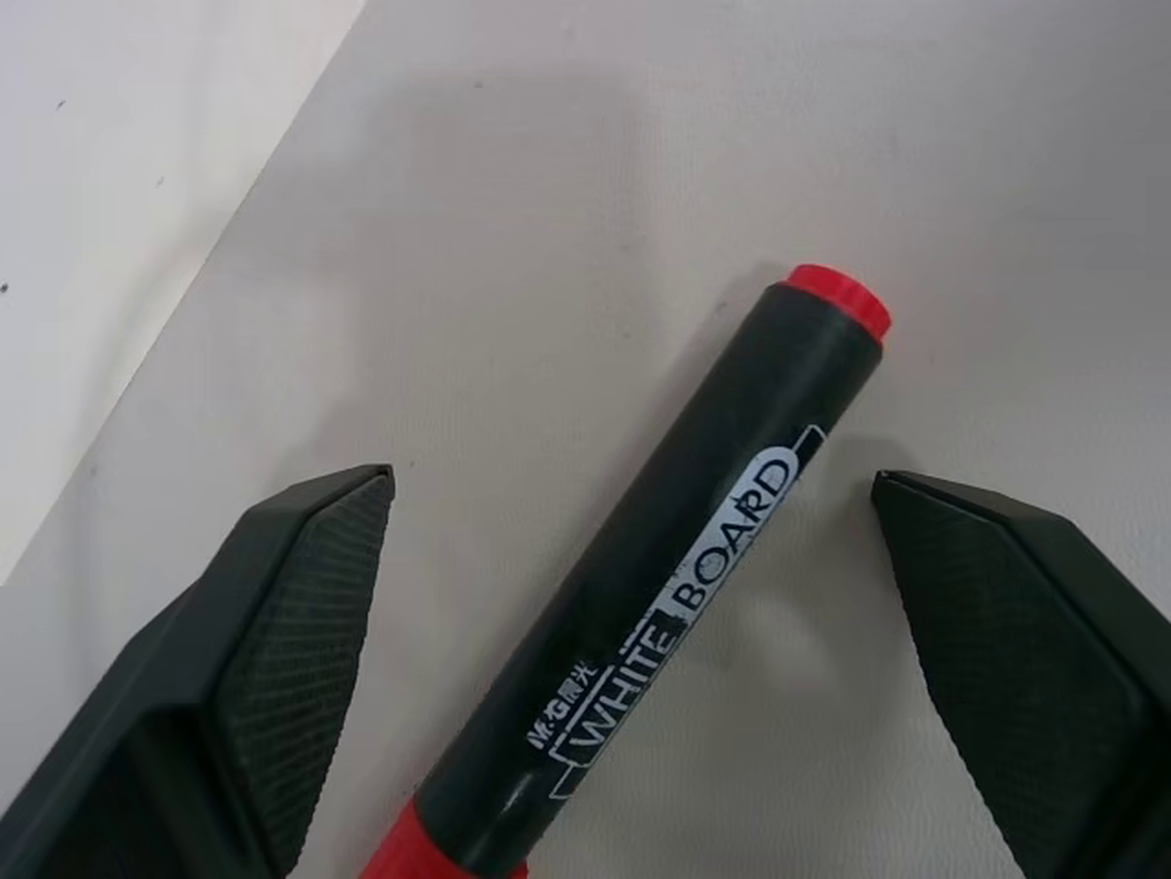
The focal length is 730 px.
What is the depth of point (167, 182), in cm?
16.9
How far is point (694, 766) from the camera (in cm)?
10.6
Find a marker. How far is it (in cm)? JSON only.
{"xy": [802, 356], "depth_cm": 9.4}
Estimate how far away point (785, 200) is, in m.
0.112
